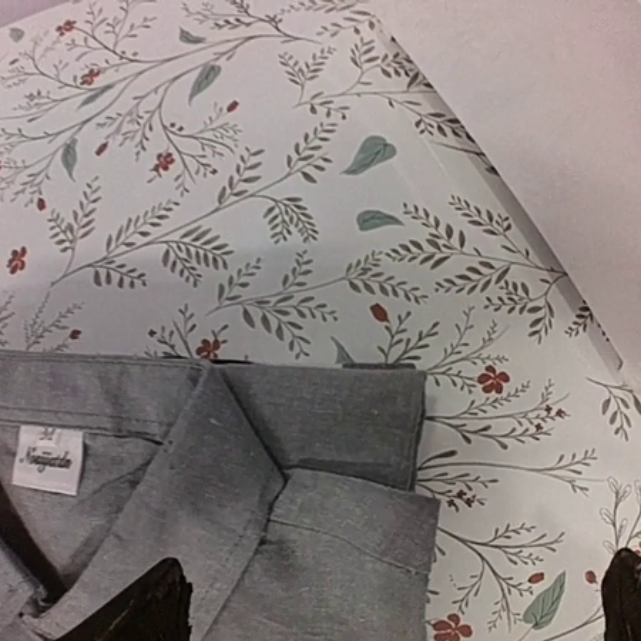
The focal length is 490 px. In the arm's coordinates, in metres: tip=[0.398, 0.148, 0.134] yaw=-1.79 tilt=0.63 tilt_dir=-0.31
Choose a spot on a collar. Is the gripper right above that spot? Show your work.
Collar: pixel (211, 483)
Spot straight below the gripper: (386, 541)
Gap right in the image ~ -0.054 m
Gap up in the image ~ 0.017 m
Image right, in the arm's axes = (cos(yaw), sin(yaw)) = (cos(-1.79), sin(-1.79)) = (-0.217, -0.976)
Image up, in the arm's axes = (-sin(yaw), cos(yaw)) = (0.976, -0.217)
Move = gap right * image right + gap up * image up = -0.054 * (-0.217, -0.976) + 0.017 * (0.976, -0.217) = (0.028, 0.049) m
Goal = tip + move = (0.398, 0.148) + (0.028, 0.049) = (0.426, 0.197) m
Distance to move = sqrt(0.028**2 + 0.049**2) = 0.056 m
Lined up (within 0.02 m)? 0.056 >= 0.02, so no
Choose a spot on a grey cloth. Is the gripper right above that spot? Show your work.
Grey cloth: pixel (265, 476)
Spot straight below the gripper: (386, 541)
Gap right in the image ~ -0.038 m
Gap up in the image ~ 0.019 m
Image right, in the arm's axes = (cos(yaw), sin(yaw)) = (cos(-1.79), sin(-1.79)) = (-0.217, -0.976)
Image up, in the arm's axes = (-sin(yaw), cos(yaw)) = (0.976, -0.217)
Move = gap right * image right + gap up * image up = -0.038 * (-0.217, -0.976) + 0.019 * (0.976, -0.217) = (0.027, 0.033) m
Goal = tip + move = (0.398, 0.148) + (0.027, 0.033) = (0.425, 0.181) m
Distance to move = sqrt(0.027**2 + 0.033**2) = 0.043 m
Lined up (within 0.02 m)? 0.043 >= 0.02, so no
